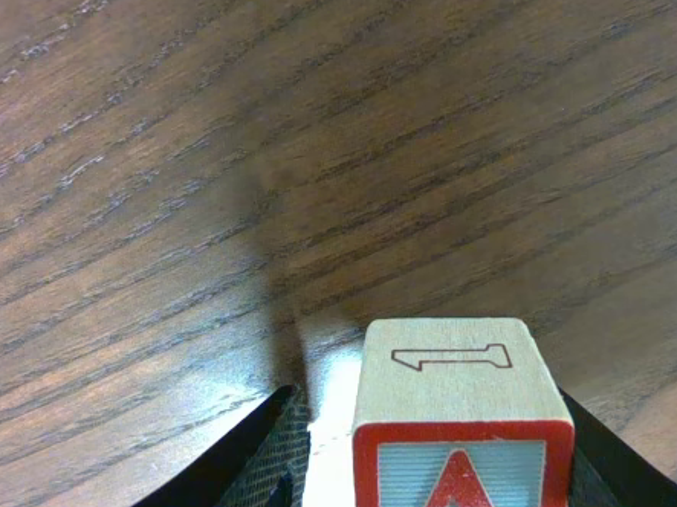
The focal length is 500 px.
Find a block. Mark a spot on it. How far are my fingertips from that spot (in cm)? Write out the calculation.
Where the fingertips would meet: at (410, 422), depth ≈ 9.5 cm
Block: at (465, 431), depth ≈ 6.5 cm
Forward = object depth - fingertip depth = 6.5 - 9.5 = -3.0 cm
Right of the fingertips ≈ 0.7 cm
Down from the fingertips ≈ -1.0 cm
Total distance = sqrt(forward^2 + right^2 + down^2) = sqrt((-3.0)^2 + 0.7^2 + (-1.0)^2) = 3.2 cm
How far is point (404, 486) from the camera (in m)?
0.067
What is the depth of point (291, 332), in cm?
9.3
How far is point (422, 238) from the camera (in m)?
0.088
